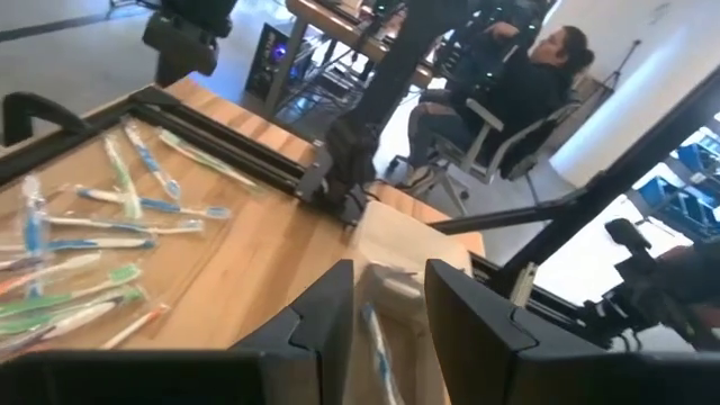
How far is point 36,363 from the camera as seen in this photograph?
3.3 centimetres

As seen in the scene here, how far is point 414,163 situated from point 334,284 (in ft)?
7.935

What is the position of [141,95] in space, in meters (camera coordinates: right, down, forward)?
(-0.382, -0.192, 0.624)

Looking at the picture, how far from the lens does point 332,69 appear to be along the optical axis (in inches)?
112.79

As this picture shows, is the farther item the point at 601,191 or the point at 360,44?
the point at 360,44

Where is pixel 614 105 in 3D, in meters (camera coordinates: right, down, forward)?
(2.631, -1.050, 3.755)

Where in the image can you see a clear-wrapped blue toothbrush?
(381, 358)

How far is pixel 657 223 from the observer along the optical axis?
3.759 meters

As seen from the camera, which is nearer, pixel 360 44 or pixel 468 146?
pixel 360 44

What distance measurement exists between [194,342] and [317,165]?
15.07 inches

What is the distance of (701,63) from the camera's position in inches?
130.85

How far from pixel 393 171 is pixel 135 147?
2.137 meters

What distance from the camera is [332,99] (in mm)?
2779

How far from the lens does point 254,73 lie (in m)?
2.406

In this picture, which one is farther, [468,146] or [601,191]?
[468,146]

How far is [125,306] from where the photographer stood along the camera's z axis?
38.8 cm

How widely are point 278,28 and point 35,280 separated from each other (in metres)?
2.227

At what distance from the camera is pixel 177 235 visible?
0.483 m

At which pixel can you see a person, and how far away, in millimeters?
(540,68), 1852 millimeters
